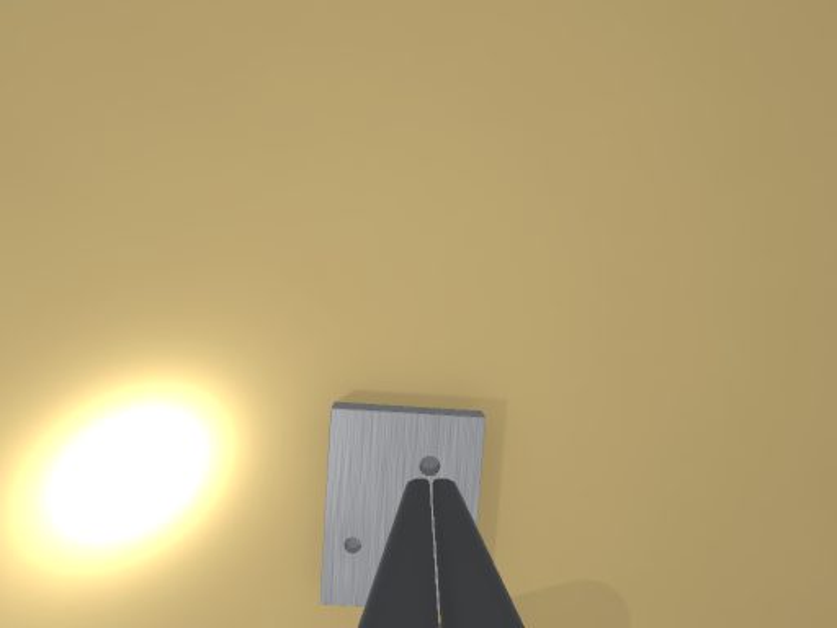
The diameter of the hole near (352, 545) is 1.0 cm.
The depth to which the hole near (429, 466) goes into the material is 1.0 cm.
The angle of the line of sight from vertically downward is 4°.
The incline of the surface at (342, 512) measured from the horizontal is 0°.
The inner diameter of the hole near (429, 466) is 1.2 cm.
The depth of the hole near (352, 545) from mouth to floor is 0.6 cm.
